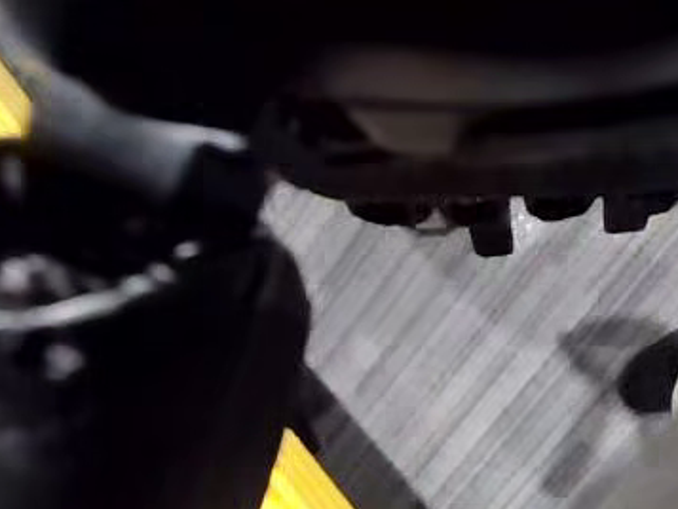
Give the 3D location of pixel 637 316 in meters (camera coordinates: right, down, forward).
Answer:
(0.309, 0.062, 0.553)

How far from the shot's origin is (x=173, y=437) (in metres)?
0.053

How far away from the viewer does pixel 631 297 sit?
0.559m

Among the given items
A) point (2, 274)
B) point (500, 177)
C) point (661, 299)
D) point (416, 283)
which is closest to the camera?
point (2, 274)

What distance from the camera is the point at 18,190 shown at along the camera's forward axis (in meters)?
0.050

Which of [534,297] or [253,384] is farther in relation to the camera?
[534,297]

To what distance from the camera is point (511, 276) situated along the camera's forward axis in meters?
0.637

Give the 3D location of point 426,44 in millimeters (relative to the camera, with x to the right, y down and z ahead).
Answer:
(8, -18, 51)

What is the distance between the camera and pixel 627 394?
54.6 cm

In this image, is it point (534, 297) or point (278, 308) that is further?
point (534, 297)

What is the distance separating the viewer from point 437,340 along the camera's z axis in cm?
67.9

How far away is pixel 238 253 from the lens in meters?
0.061

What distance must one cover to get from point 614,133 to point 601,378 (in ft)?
1.903

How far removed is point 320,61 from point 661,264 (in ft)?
1.951

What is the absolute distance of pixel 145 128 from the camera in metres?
0.058

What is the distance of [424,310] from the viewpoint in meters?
0.695

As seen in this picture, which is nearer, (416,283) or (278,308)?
(278,308)

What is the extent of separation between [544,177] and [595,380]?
1.875ft

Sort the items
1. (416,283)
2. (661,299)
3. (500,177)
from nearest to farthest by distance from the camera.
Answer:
(500,177) → (661,299) → (416,283)

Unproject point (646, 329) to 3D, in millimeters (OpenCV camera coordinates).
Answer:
(317, 76, 546)

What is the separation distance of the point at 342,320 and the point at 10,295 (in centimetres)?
71.9

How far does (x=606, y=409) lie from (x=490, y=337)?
153 millimetres

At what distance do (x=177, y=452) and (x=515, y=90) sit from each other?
1.77 inches
